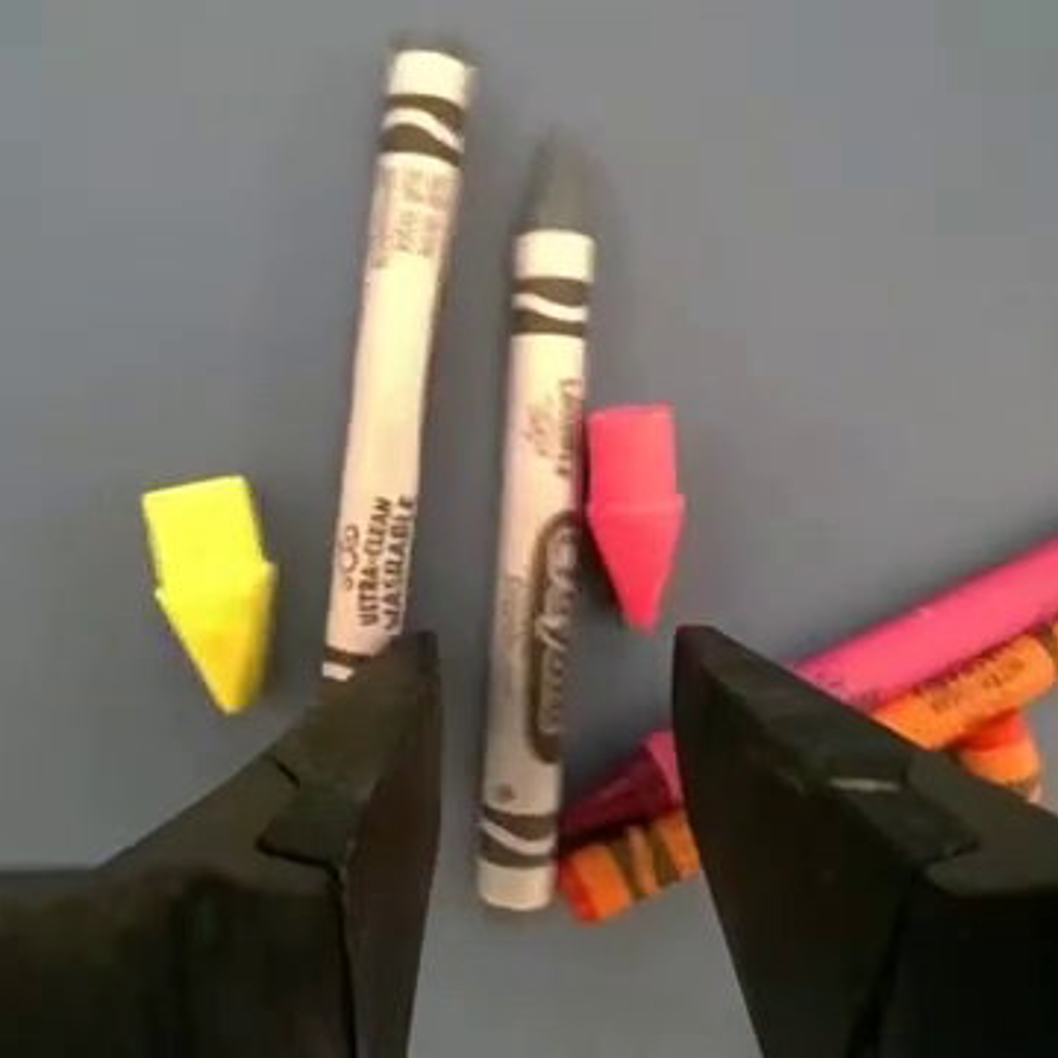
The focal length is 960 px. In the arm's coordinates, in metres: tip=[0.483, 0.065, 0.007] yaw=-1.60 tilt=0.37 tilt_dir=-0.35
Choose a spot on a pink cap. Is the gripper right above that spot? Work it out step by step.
Pink cap: at (633, 506)
Where the gripper would land: (554, 689)
Gap right in the image: about 0.007 m
Gap up in the image: about 0.021 m
Image right, in the arm's axes = (cos(yaw), sin(yaw)) = (cos(-1.60), sin(-1.60)) = (-0.029, -1.000)
Image up, in the arm's axes = (-sin(yaw), cos(yaw)) = (1.000, -0.029)
Move = gap right * image right + gap up * image up = 0.007 * (-0.029, -1.000) + 0.021 * (1.000, -0.029) = (0.021, -0.008) m
Goal = tip + move = (0.483, 0.065) + (0.021, -0.008) = (0.504, 0.057) m
Length of the move = sqrt(0.021^2 + (-0.008)^2) = 0.022 m
Lined up (within 0.02 m)? 0.022 >= 0.02, so no
